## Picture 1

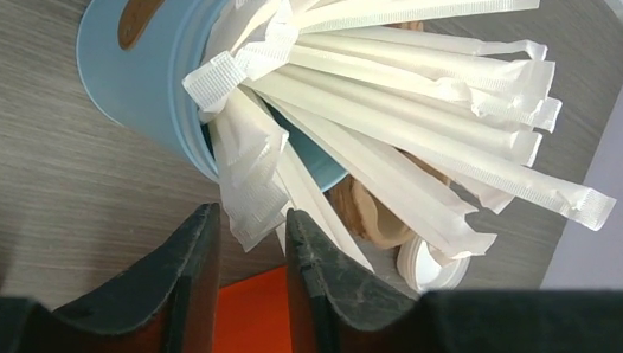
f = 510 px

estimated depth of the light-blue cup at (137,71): 22 cm.
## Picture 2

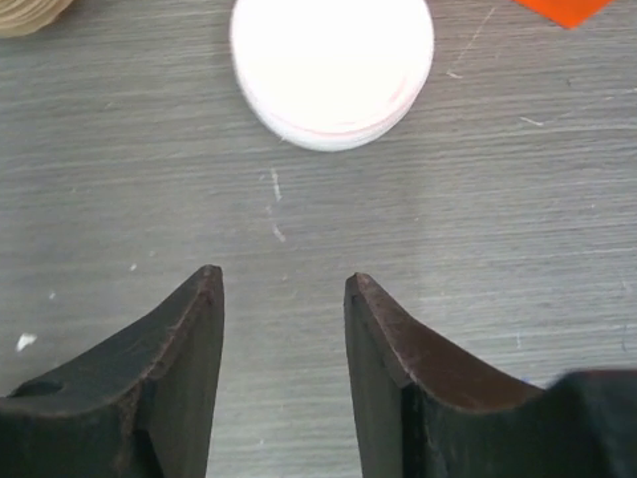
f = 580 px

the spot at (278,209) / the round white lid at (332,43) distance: 9 cm.
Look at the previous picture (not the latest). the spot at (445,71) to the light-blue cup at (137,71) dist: 13 cm.
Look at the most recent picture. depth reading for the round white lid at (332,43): 26 cm.
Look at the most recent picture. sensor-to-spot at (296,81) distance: 25 cm.
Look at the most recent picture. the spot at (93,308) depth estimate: 29 cm.
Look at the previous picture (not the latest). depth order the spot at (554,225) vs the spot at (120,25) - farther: The spot at (554,225).
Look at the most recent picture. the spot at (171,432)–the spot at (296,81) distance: 19 cm.
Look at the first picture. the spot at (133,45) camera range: 23 cm.
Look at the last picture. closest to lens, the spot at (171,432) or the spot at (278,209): The spot at (171,432).
